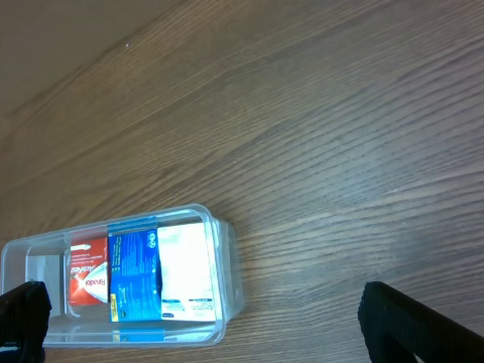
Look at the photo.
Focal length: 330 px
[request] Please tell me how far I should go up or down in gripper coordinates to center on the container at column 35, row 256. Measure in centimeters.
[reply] Down: 22.0 centimeters
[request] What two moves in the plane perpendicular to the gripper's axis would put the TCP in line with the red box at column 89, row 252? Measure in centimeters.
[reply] Left: 15.9 centimeters / down: 21.4 centimeters
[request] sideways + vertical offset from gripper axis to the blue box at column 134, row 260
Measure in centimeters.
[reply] Left: 8.6 centimeters / down: 19.9 centimeters
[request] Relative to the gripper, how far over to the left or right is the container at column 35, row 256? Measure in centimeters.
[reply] Left: 23.5 centimeters
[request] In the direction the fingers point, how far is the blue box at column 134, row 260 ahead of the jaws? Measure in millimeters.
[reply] Roughly 269 millimeters
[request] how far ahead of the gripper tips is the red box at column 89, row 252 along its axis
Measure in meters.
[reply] Roughly 0.306 meters
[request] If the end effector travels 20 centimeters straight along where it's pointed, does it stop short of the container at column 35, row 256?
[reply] Yes
